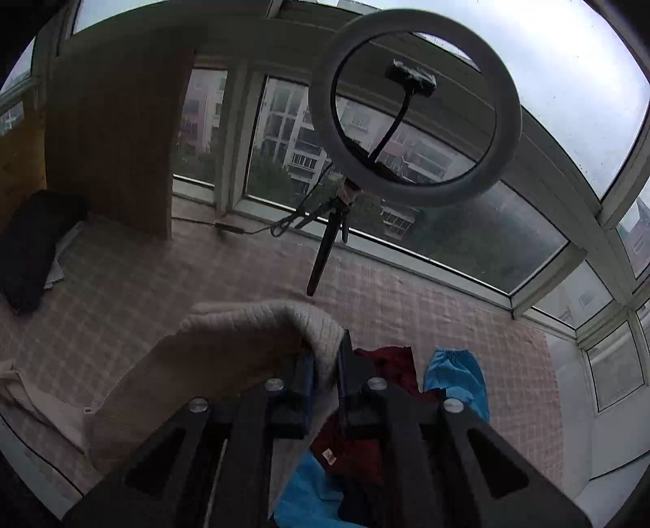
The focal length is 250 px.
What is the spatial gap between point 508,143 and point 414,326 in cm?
37.8

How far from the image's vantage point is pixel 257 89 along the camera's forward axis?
32.6 cm

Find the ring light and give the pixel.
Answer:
[414,106]

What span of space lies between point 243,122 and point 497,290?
30.45 inches

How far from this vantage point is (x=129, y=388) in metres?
0.143

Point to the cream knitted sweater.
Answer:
(228, 349)

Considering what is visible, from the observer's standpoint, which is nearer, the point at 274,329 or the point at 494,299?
the point at 274,329

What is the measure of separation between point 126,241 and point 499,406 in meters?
0.853

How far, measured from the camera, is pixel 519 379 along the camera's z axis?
443 mm

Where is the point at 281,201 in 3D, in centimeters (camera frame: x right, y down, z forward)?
(-9.4, -15.4, 53.5)

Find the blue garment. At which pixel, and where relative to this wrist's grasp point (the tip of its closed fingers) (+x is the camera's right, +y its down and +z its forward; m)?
[459, 378], offset (0.258, 0.169, 0.269)

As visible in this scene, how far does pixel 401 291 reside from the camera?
51.8 cm

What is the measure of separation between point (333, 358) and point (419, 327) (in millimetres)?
423

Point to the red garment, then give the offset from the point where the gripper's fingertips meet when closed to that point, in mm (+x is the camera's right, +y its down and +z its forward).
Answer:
[390,362], offset (112, 120, 270)

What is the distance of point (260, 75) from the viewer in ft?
0.990

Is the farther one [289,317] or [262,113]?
[262,113]

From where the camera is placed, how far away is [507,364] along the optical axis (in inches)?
18.42

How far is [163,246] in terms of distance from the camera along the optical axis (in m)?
0.402

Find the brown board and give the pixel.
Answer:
(118,122)

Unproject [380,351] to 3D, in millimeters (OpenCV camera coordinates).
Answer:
(97, 138, 409)

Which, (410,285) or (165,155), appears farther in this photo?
(410,285)

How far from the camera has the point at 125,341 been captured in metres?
0.278
